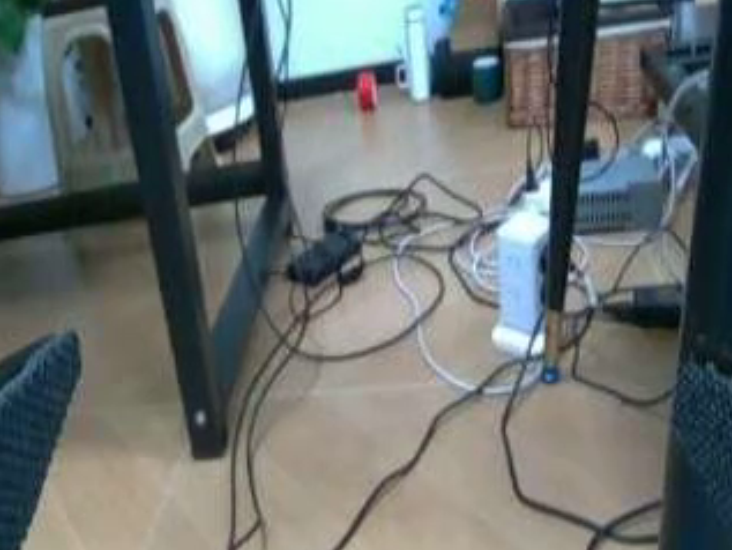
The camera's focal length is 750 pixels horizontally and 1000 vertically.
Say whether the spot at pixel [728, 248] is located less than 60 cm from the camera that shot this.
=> Yes
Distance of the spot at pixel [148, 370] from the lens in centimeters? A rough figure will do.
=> 140
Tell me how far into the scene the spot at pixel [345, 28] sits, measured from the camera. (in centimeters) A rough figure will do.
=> 270
